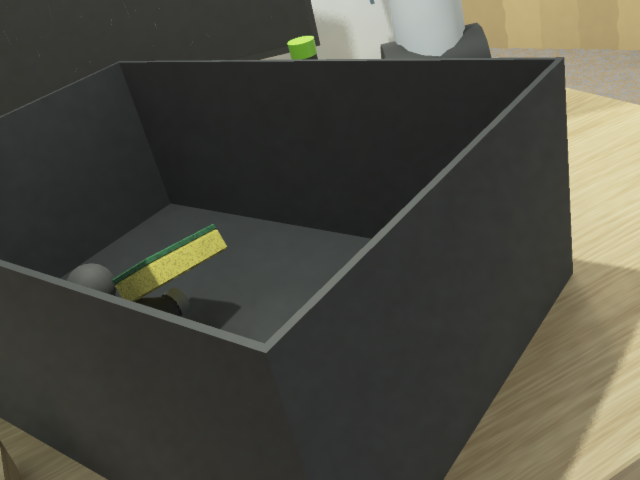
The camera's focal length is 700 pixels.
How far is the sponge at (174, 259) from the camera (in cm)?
68.8
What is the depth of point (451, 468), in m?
0.520
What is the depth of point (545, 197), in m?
0.596
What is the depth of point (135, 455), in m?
0.512
